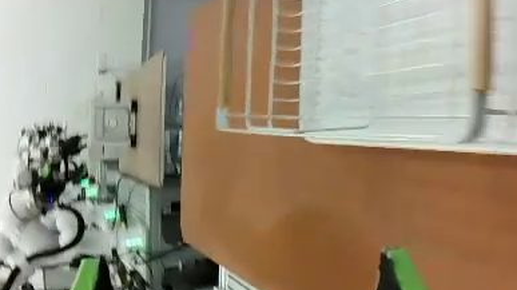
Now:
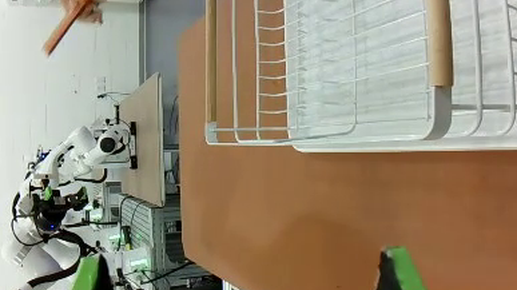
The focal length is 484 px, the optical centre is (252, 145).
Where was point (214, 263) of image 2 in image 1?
[212, 250]
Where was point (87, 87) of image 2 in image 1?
[89, 62]
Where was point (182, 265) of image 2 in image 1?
[177, 247]
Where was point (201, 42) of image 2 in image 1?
[212, 23]
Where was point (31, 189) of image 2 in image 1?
[30, 161]
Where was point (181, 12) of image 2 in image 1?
out of view
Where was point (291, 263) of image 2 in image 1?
[295, 254]
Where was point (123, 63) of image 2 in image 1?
[127, 39]
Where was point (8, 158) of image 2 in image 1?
[6, 128]
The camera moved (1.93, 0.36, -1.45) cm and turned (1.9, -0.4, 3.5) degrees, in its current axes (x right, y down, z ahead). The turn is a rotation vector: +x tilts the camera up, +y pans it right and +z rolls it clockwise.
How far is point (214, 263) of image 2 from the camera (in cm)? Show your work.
Match in image 1: (212, 250)
Lens distortion: small
With the camera's turn undone = (212, 250) rotated by (-1.9, 0.4, -3.5) degrees = (222, 269)
Shift in x = 222 − 214 = 8 px, too small to triangulate
Depth ≈ 103.5 cm
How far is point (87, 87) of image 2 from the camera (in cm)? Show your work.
Match in image 1: (89, 62)
Lens distortion: too large to triangulate
Depth ≈ 409.2 cm
